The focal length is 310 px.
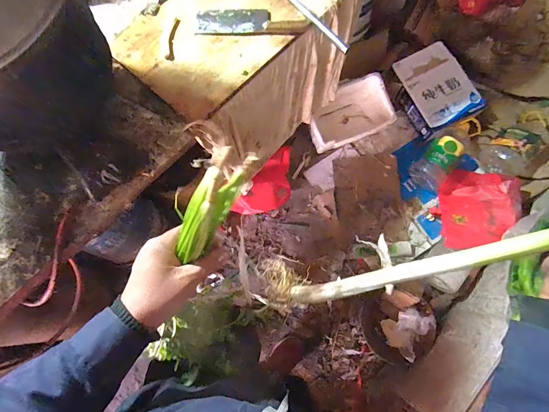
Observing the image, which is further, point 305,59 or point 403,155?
point 403,155

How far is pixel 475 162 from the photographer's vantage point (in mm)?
1476

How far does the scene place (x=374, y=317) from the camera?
134.9 centimetres

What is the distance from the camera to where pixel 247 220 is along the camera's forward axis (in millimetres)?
1448

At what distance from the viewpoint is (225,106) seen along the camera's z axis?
2.551 feet

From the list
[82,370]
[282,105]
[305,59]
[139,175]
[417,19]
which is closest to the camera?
[82,370]

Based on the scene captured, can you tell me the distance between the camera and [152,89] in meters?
0.77

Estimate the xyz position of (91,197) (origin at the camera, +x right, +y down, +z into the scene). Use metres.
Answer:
(-0.392, -0.018, 0.660)

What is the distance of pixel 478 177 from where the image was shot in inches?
53.44

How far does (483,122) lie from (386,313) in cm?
100.1

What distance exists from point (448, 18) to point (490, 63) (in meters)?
0.28

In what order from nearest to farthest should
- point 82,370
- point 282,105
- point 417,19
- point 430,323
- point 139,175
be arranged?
point 82,370, point 139,175, point 282,105, point 430,323, point 417,19

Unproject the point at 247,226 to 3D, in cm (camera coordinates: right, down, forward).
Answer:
(-12.9, 9.9, 146.3)

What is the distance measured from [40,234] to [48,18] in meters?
0.44

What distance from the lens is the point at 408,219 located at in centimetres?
144.5

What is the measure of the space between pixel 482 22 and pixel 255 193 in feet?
4.03

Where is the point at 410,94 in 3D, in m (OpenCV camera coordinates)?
(0.630, -0.515, 1.463)

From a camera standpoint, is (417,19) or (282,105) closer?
(282,105)

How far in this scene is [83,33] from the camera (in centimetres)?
55.3

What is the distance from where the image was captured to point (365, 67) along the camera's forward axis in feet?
4.86

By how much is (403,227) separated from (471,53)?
2.782 ft

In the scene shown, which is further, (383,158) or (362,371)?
(383,158)

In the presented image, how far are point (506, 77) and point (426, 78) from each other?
0.38 m
